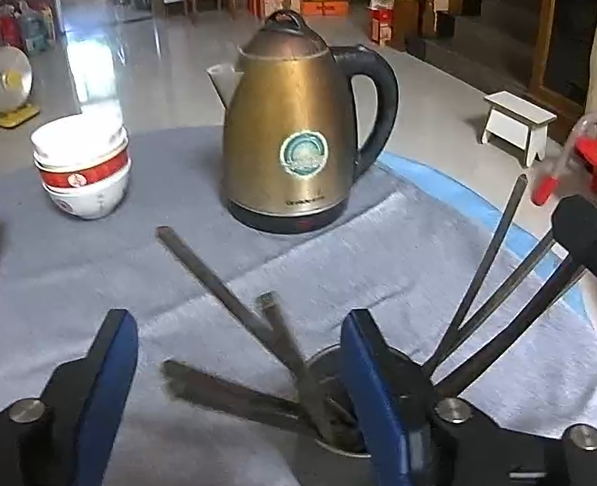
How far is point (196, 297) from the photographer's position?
46.0cm

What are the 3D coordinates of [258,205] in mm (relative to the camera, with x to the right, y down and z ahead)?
(-44, -42, 520)

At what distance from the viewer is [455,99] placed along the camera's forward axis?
2401 mm

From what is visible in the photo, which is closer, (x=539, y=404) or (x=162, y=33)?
(x=539, y=404)

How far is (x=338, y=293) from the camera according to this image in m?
0.469

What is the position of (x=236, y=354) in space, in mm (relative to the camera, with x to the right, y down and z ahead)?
(-53, 99, 407)

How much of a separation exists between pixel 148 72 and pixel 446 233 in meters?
2.807

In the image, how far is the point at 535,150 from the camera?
182.3 cm

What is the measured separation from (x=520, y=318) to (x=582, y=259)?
2.59 inches

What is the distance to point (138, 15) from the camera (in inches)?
162.34

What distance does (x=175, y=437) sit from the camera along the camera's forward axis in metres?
0.339

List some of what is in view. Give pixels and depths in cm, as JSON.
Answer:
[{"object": "grey metal cup", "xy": [332, 456], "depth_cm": 24.6}, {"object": "brass electric kettle", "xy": [298, 133], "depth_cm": 47.5}]

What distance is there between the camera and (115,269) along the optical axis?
0.487 metres

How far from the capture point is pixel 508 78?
229.4 centimetres

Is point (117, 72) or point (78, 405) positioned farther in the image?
point (117, 72)

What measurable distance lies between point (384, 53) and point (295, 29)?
9.290 feet

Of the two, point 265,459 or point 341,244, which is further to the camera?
point 341,244

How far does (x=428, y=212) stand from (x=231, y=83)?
0.912 feet
